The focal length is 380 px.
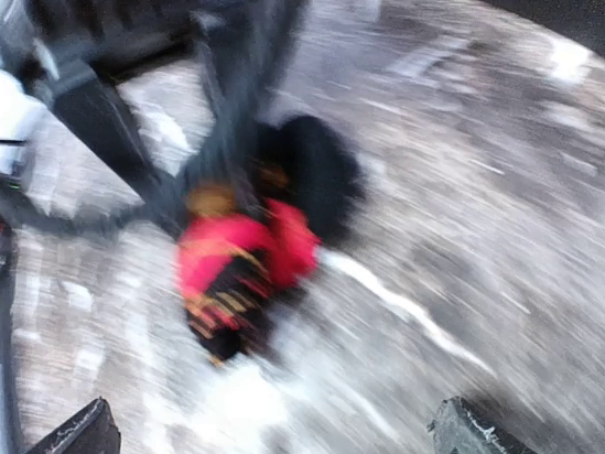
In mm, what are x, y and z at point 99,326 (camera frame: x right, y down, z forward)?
(-112, 55, 183)

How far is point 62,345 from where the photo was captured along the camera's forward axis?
0.628 ft

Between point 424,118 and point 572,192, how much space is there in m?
0.068

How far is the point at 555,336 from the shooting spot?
95mm

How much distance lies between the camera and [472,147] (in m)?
0.135

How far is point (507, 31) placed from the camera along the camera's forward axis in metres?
0.150

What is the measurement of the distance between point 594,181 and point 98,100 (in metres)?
0.173

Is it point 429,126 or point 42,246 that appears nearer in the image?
point 429,126

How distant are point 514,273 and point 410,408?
54mm

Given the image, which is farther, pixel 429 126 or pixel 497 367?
pixel 429 126

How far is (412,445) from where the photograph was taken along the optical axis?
10.0 cm

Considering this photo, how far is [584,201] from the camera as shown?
10.7 cm

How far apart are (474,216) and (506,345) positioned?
0.046 metres

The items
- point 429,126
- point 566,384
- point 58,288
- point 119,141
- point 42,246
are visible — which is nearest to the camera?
point 566,384

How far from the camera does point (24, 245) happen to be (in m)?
0.275

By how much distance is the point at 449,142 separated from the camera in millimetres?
140

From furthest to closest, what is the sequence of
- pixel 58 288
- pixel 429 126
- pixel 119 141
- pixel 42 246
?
pixel 42 246, pixel 58 288, pixel 429 126, pixel 119 141

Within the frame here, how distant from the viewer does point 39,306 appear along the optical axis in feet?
0.725

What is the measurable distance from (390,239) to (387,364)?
1.74 inches

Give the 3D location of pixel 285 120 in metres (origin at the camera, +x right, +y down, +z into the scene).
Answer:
(-0.008, -0.052, 0.179)

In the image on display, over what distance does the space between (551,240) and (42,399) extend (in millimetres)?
277

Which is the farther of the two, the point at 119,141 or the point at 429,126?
the point at 429,126

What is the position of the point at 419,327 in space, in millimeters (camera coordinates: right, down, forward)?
(38, 32, 116)
